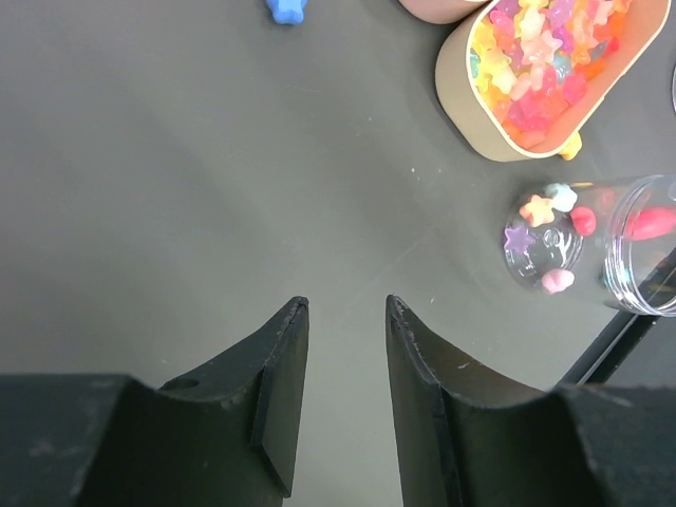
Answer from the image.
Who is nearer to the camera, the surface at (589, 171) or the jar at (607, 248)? the jar at (607, 248)
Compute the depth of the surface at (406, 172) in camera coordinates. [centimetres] roughly 28.2 cm
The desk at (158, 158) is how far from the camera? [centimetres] roughly 22.8 cm
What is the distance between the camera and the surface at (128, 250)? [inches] roughly 8.9 in
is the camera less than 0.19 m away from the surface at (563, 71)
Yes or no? no
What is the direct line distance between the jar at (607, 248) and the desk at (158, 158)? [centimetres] roughly 26.1 cm
